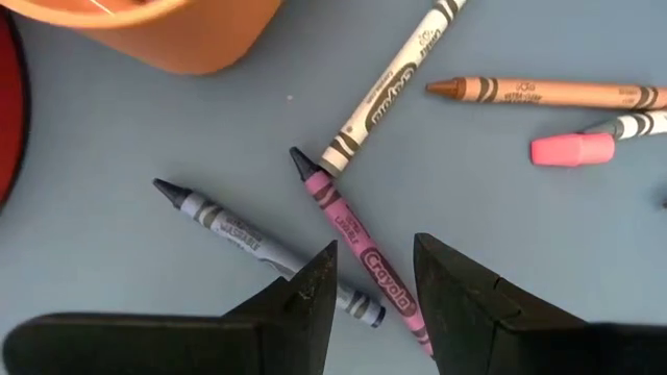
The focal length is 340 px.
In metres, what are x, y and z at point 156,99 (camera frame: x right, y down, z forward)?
(-0.063, -0.032, 0.118)

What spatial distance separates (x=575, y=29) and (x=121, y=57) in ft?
0.56

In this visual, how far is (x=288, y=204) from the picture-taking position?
12.2 cm

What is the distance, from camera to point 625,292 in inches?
5.26

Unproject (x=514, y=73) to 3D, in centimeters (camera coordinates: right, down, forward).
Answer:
(6.8, -4.5, 12.8)

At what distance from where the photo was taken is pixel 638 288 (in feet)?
0.44

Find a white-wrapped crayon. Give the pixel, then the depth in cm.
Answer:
(388, 89), 11.7 cm

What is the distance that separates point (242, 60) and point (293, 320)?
0.319ft

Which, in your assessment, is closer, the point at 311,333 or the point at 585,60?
the point at 311,333

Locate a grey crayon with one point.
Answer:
[240, 231]

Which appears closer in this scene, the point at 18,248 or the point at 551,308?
the point at 551,308

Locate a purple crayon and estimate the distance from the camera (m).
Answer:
[359, 245], 0.120 m

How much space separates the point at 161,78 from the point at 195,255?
64mm

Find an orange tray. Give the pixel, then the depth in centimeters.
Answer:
[167, 30], 6.9 centimeters

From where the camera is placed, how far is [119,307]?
119 mm

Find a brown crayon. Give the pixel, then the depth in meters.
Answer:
[542,93], 0.121 meters

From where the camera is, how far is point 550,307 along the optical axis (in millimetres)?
62

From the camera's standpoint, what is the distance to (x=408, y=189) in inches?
4.95

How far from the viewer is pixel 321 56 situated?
0.400 ft

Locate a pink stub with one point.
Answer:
[572, 149]

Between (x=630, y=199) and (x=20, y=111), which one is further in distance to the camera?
(x=630, y=199)

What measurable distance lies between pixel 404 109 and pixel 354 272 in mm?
63

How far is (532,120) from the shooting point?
0.423 feet
